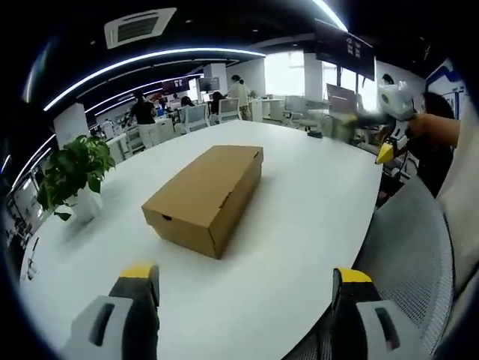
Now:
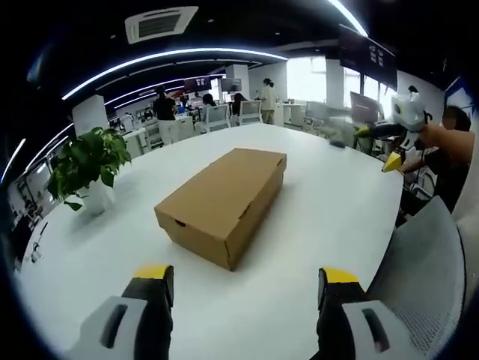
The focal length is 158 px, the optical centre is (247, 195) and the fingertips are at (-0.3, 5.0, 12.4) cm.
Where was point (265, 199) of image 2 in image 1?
[244, 192]
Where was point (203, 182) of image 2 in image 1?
[185, 179]
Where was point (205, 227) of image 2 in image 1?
[189, 218]
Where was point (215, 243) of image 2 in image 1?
[200, 233]
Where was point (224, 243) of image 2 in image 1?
[208, 231]
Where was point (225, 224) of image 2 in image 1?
[208, 213]
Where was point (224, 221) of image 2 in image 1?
[206, 211]
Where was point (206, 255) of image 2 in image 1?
[193, 247]
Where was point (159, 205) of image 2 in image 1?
[145, 203]
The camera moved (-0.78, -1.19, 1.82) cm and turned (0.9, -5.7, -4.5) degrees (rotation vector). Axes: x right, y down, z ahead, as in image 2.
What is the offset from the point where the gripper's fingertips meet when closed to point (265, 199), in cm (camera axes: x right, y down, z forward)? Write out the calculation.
Same point in image 1: (244, 192)
Lens distortion: small
Corrected for the turn = (244, 192) rotated by (-0.9, 5.7, 4.5) degrees = (260, 195)
Disparity in x = 260 - 265 = -5 px, too small to triangulate
Estimated depth: about 31.1 cm
Right of the camera = (x - centre x) * depth / focal length = (265 - 247) * 31.1 / 158 = 3.5 cm
Down from the camera = (y - centre y) * depth / focal length = (199 - 195) * 31.1 / 158 = 0.8 cm
From the fingertips = (right, down, depth) - fingertips = (3.5, 0.8, 31.1) - (-0.3, 5.0, 12.4) = (3.8, -4.2, 18.7) cm
If I closed now, would that point be between the fingertips? no
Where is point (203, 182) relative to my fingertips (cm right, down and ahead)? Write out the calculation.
Same point in image 1: (185, 179)
Lens distortion: small
Corrected for the turn = (185, 179) rotated by (-0.9, 5.7, 4.5) degrees = (204, 178)
Disparity in y = 178 - 182 = -4 px, too small to triangulate
Estimated depth: about 30.1 cm
Right of the camera: about -8.6 cm
Down from the camera: about -2.6 cm
From the fingertips = (right, down, depth) - fingertips = (-8.6, -2.6, 30.1) - (-0.3, 5.0, 12.4) = (-8.3, -7.6, 17.7) cm
If I closed now, would that point be between the fingertips? no
